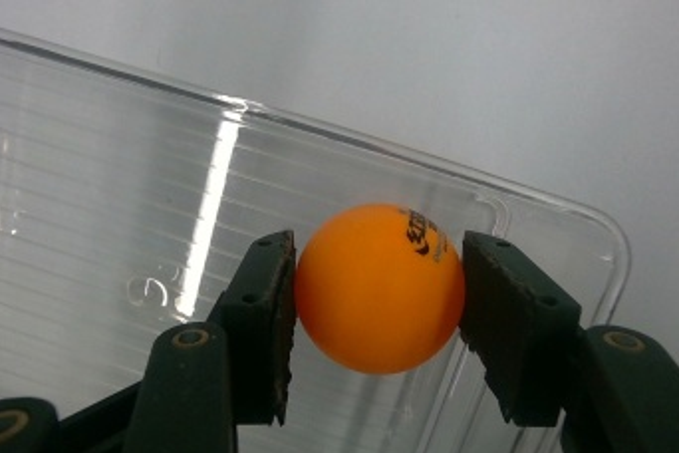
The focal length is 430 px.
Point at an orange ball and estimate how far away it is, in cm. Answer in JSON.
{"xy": [380, 273], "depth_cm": 8.1}
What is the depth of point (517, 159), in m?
0.160
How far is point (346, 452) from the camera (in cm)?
18.9
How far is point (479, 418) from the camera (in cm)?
18.0
